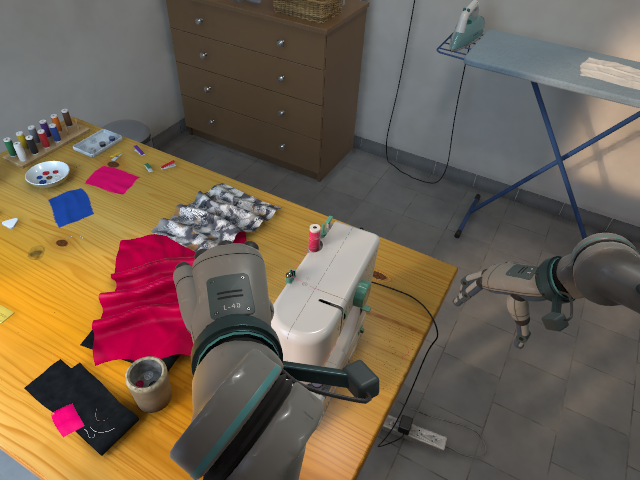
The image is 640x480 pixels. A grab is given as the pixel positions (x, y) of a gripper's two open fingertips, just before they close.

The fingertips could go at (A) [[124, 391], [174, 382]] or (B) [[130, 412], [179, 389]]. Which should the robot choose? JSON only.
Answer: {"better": "A", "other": "slips"}

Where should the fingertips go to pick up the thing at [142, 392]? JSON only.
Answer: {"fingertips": [[128, 401], [175, 380]]}

